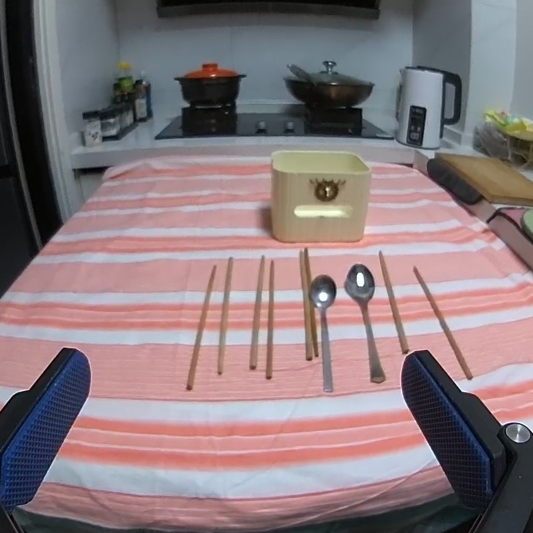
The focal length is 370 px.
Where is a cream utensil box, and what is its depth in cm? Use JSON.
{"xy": [319, 191], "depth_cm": 57.6}
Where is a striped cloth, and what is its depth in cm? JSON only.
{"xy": [245, 453], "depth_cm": 28.6}
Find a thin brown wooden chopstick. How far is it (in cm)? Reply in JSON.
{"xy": [389, 286], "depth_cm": 50.4}
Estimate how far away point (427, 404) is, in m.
0.09
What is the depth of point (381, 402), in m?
0.33
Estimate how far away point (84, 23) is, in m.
1.01
